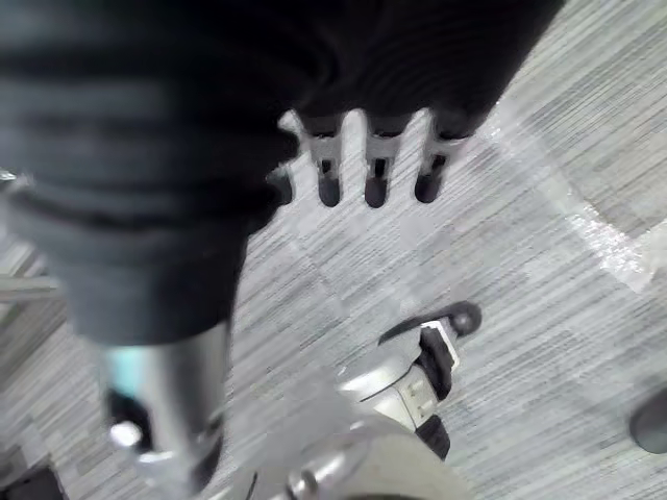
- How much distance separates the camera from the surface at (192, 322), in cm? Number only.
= 6.3
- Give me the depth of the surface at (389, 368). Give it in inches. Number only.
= 11.6
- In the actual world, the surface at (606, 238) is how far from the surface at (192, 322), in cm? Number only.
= 61.4
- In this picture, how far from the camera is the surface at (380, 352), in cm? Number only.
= 33.3
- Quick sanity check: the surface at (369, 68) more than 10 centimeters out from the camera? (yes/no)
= no
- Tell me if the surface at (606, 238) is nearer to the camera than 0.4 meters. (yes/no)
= no
